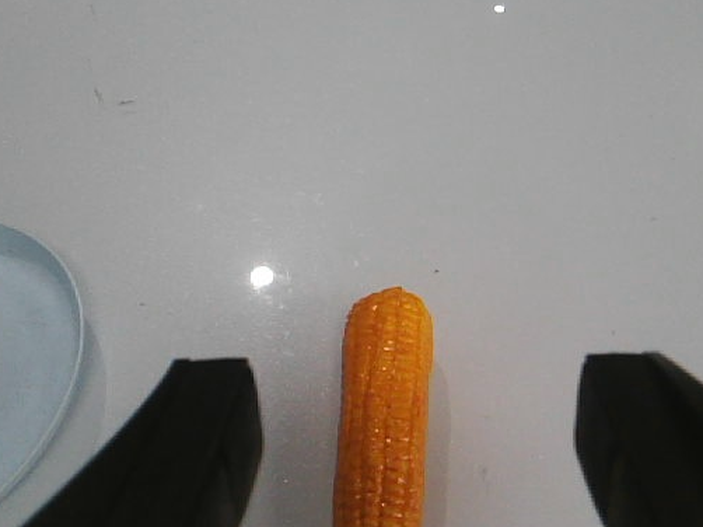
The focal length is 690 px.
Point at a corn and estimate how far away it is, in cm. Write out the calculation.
Location: (380, 480)
Edge pixels: (339, 428), (426, 434)
Size in pixels = √((426 - 339)² + (434 - 428)²) = 87 px
Physical size ≈ 3.9 cm
Distance = focal length · physical size / size in pixels = 690 · 3.9 / 87 = 30.9 cm
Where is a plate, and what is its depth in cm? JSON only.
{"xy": [18, 295], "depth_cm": 38.0}
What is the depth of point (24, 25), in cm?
51.0
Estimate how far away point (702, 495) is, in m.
0.083
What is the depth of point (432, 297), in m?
0.384
